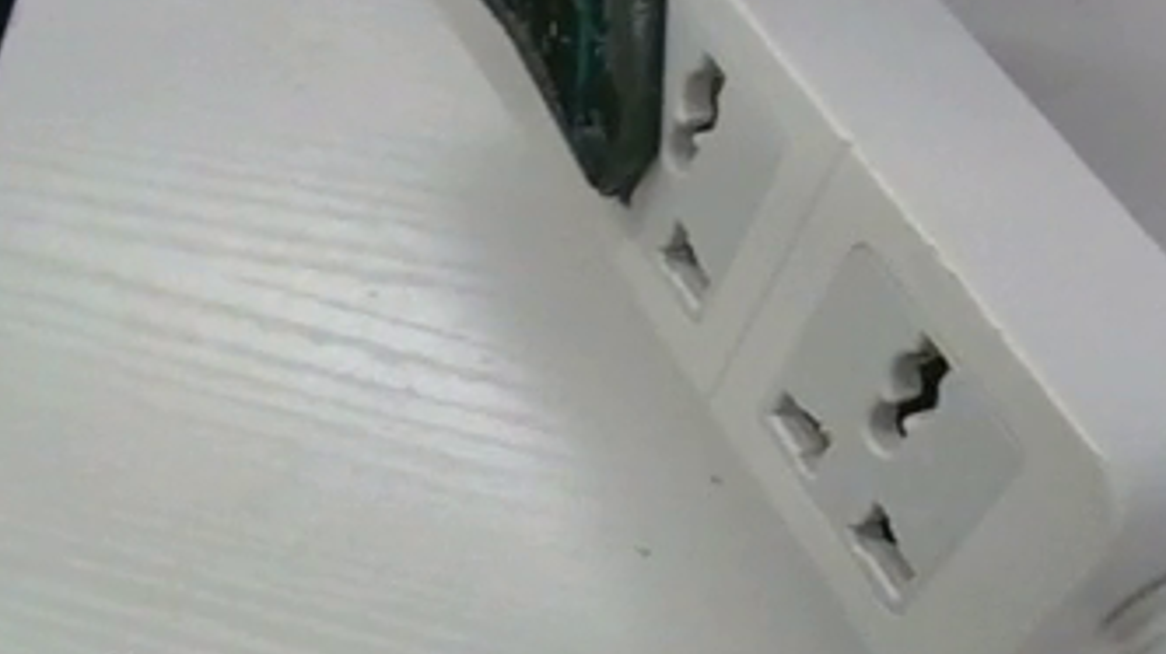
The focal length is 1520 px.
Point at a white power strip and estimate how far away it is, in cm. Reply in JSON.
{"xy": [999, 410], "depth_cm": 16.4}
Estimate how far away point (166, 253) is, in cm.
32.0
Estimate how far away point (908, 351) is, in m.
0.174
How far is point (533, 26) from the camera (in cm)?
20.6
